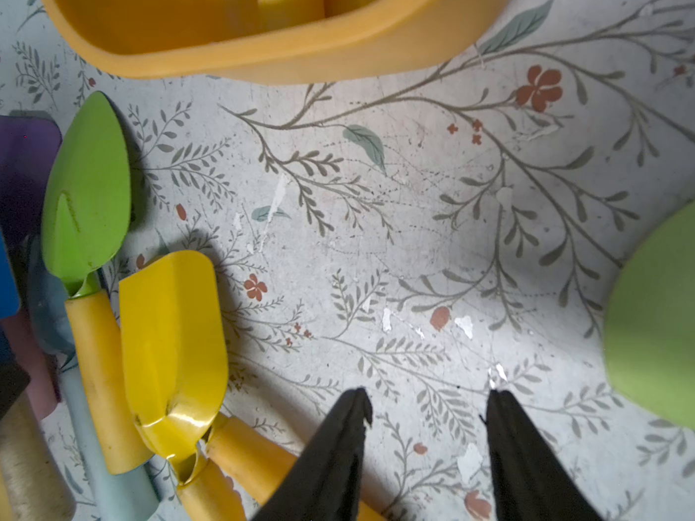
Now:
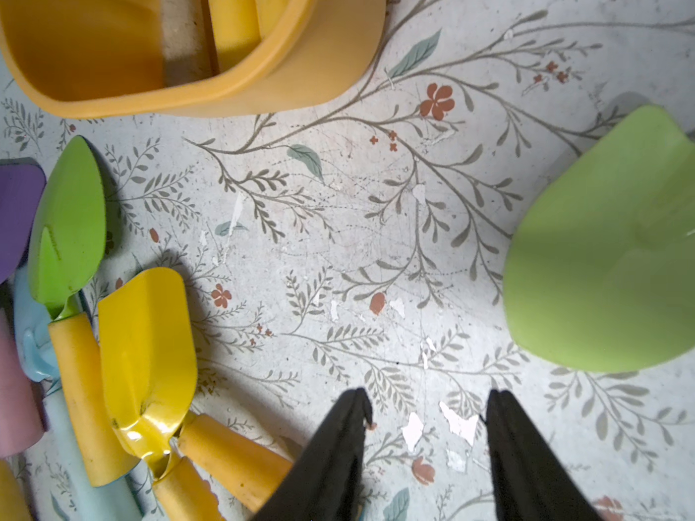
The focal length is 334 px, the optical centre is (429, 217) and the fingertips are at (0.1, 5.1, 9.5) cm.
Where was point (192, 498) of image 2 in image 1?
[218, 506]
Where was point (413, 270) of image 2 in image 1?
[487, 286]
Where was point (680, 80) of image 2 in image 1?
out of view
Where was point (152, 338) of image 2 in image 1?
[180, 330]
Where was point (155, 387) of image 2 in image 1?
[182, 386]
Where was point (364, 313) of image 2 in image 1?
[422, 327]
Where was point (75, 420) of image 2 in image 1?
[92, 404]
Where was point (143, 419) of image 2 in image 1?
[168, 418]
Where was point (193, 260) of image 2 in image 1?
[224, 244]
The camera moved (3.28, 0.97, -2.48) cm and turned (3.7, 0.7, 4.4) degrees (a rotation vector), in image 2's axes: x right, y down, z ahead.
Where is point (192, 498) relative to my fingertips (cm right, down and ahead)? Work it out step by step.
Same point in image 1: (218, 506)
Lens distortion: small
Without the rotation = (218, 506) rotated by (-3.7, -0.7, -4.4) degrees = (224, 566)
Parallax in y = 566 - 498 = 68 px
Pixels from centre = 566 - 217 = 349 px
Depth = (focal length * move down - pixels from centre * move ahead) / parallax = (334 * 0.97 - 349 * (-2.48)) / 68 = (323.98 - (-865.52)) / 68 = 1189.5 / 68 = 17.5 cm
Right of the camera: about -12.4 cm
Down from the camera: about 13.8 cm
Offset = (right, down, depth) - fingertips = (-12.4, 13.8, 17.5) - (0.1, 5.1, 9.5) = (-12.5, 8.7, 8.0) cm
Between the fingers? no
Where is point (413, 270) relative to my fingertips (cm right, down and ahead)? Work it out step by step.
Same point in image 1: (487, 286)
Lens distortion: small
Without the rotation = (487, 286) rotated by (-3.7, -0.7, -4.4) degrees = (490, 304)
Parallax in x = 490 - 413 = 77 px
Pixels from centre = 490 - 429 = 61 px
Depth = (focal length * move right - pixels from centre * move ahead) / parallax = (334 * 3.28 - 61 * (-2.48)) / 77 = (1095.52 - (-151.28)) / 77 = 1246.8 / 77 = 16.2 cm
Right of the camera: about -0.8 cm
Down from the camera: about 2.4 cm
Offset = (right, down, depth) - fingertips = (-0.8, 2.4, 16.2) - (0.1, 5.1, 9.5) = (-0.9, -2.7, 6.7) cm
Between the fingers? no
